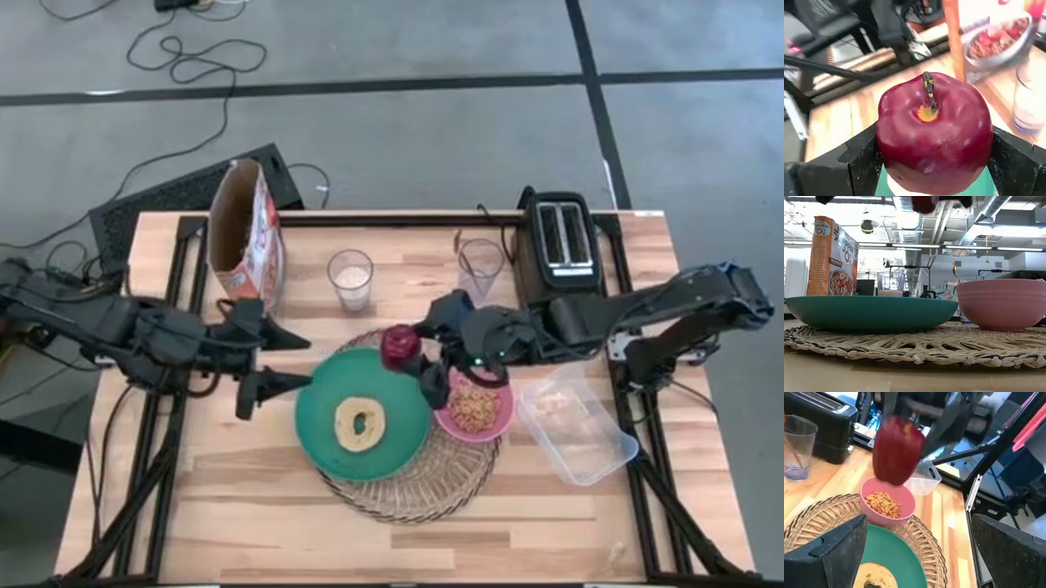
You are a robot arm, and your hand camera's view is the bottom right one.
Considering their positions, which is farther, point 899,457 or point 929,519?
point 929,519

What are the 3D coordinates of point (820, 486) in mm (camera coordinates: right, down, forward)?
(-260, -8, 472)

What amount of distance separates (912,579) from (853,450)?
1.627ft

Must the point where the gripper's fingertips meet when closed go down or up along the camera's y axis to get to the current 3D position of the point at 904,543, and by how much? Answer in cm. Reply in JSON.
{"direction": "down", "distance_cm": 10.3}

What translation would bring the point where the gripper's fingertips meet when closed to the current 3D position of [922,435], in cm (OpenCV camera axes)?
(0.4, -7.9, 8.4)

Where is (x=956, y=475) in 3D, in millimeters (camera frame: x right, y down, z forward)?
(196, -69, 862)

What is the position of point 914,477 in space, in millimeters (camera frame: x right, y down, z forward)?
(-4, -49, 679)

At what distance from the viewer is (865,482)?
0.450 metres

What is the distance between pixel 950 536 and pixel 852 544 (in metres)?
0.516

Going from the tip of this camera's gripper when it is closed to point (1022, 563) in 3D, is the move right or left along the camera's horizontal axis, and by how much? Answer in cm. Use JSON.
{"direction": "right", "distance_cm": 3.8}

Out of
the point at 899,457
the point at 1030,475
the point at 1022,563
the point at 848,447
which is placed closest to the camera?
the point at 1022,563

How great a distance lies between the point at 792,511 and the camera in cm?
38.7

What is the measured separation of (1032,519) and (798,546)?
11.544ft

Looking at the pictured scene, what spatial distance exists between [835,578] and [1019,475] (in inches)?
148.38

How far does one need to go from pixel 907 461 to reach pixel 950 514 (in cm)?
47.9

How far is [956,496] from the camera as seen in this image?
74.8 cm

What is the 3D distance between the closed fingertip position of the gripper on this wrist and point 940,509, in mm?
534

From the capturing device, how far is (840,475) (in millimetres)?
536

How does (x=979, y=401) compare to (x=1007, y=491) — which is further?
(x=1007, y=491)

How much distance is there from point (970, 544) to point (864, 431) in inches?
24.94

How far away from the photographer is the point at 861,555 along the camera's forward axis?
0.305 feet

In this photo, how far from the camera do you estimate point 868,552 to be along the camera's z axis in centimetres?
38.1

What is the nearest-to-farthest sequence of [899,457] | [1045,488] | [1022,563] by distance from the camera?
[1022,563] → [899,457] → [1045,488]

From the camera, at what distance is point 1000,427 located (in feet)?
10.357

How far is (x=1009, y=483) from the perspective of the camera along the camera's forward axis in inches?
136.77

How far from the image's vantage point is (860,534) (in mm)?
89

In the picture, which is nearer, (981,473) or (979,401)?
(979,401)
